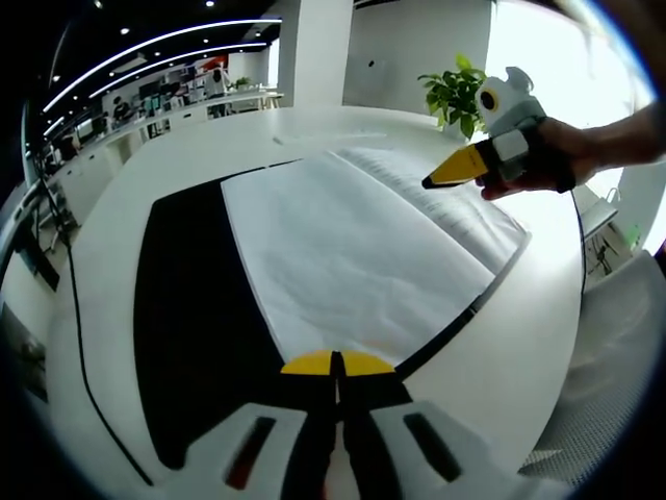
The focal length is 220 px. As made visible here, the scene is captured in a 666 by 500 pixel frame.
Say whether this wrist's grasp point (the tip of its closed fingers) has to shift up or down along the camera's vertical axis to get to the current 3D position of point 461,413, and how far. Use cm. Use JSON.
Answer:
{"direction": "down", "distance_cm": 4.5}

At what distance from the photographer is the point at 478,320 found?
5.70 inches

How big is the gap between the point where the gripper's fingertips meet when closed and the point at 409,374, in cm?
4.6

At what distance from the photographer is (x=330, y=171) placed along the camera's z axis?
0.291m

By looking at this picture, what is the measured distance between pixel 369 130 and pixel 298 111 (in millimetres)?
385

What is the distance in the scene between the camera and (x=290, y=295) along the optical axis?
0.151m

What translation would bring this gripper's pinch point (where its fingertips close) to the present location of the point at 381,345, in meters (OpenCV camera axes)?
(0.025, 0.002, 0.013)

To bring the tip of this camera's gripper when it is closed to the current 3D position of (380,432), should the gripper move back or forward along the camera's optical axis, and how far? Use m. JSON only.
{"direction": "back", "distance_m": 0.071}

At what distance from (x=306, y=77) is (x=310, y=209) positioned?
9.214 feet

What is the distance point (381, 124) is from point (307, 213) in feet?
1.987

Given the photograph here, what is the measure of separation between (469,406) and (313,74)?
10.043 ft

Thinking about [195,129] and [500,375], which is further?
[195,129]

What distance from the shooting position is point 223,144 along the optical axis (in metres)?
0.415

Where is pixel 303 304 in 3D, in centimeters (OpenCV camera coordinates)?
(-2.2, 3.7, 14.7)

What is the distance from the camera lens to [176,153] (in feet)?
1.285

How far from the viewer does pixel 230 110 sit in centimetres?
316.0

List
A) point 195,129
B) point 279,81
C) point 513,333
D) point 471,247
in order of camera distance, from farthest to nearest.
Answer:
1. point 279,81
2. point 195,129
3. point 471,247
4. point 513,333

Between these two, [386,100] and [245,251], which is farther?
[386,100]

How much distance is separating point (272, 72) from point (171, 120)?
15.002 ft

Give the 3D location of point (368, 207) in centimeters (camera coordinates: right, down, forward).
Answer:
(3.5, -4.6, 23.2)

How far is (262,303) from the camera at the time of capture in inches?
5.69

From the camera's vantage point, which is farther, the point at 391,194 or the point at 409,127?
the point at 409,127

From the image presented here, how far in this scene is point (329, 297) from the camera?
15.2 cm

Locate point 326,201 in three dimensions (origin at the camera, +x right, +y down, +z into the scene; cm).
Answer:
(-1.1, -5.4, 23.7)

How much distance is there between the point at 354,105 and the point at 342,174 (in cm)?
353.8

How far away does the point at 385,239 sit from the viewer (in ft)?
0.649

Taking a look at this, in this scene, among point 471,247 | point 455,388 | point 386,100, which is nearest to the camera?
point 455,388
